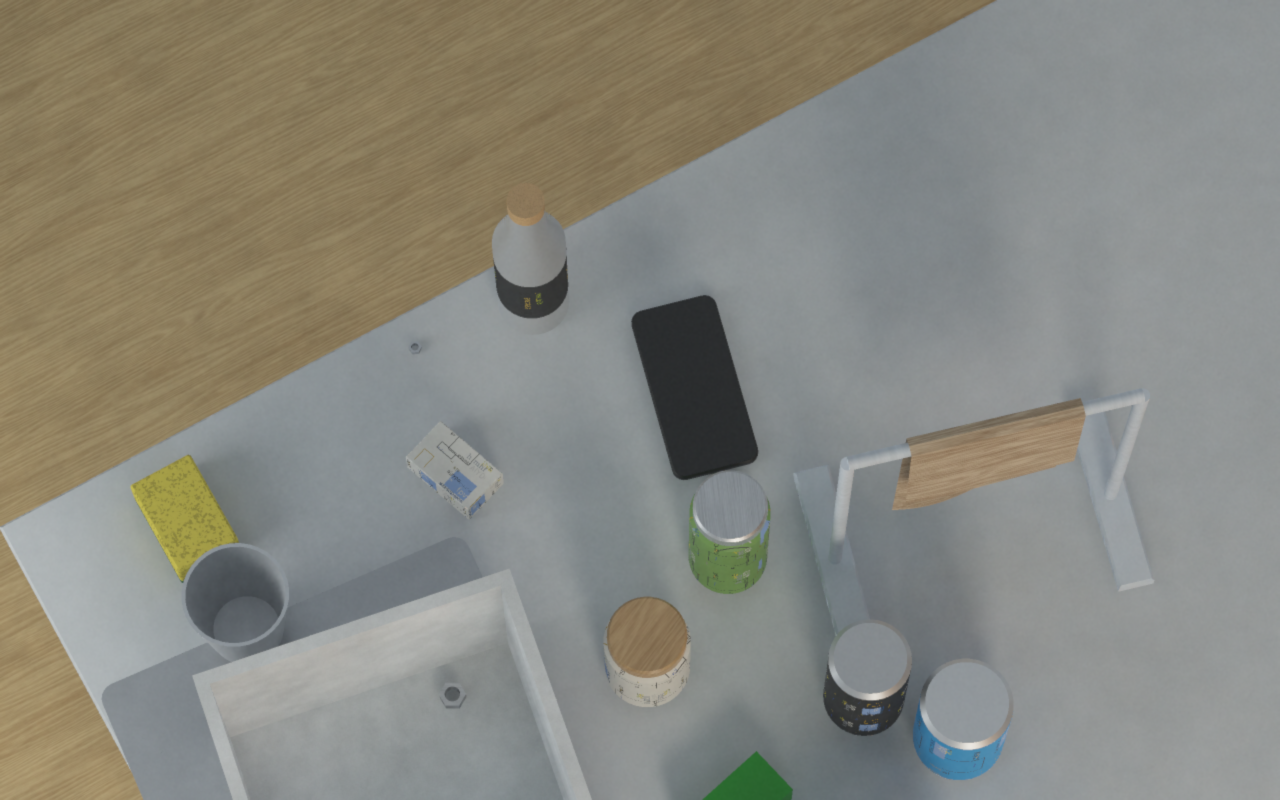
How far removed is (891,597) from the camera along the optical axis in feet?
11.582

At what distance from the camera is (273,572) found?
345.4 centimetres

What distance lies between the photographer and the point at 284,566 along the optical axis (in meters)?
3.541

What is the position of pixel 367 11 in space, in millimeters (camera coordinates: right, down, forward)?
(-281, -400, 4428)

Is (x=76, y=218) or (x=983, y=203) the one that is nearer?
(x=983, y=203)

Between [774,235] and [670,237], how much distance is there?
0.288 ft

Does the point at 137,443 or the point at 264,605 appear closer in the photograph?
the point at 264,605

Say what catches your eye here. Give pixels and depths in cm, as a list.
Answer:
- nut [454,703]: 348.9 cm

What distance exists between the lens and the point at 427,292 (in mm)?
4328

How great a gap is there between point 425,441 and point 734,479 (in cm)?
28.7

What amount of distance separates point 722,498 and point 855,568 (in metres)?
0.175

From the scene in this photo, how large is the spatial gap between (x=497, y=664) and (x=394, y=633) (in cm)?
15.5

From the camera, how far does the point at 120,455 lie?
168.28 inches

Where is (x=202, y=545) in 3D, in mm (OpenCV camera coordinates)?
(-357, 119, 3511)

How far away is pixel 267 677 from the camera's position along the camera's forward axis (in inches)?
132.70

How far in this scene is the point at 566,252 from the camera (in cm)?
350.6

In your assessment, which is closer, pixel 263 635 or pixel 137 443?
pixel 263 635

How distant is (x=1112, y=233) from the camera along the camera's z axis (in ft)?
11.917
